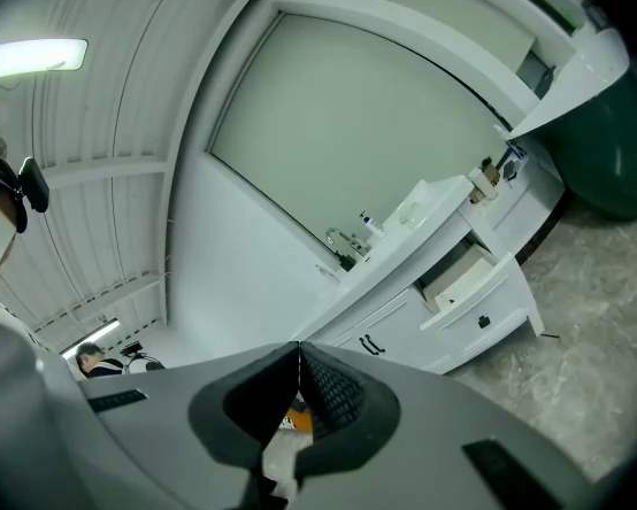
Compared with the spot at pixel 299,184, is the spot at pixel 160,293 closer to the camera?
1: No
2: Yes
1
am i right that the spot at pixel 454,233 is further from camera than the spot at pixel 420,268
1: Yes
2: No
2
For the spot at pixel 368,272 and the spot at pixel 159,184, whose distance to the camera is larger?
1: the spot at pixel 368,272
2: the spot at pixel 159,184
2
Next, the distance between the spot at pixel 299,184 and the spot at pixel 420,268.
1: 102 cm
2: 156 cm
1
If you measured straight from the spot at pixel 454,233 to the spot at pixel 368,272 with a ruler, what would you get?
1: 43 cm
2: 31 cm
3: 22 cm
2
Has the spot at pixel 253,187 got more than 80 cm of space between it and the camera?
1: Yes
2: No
1
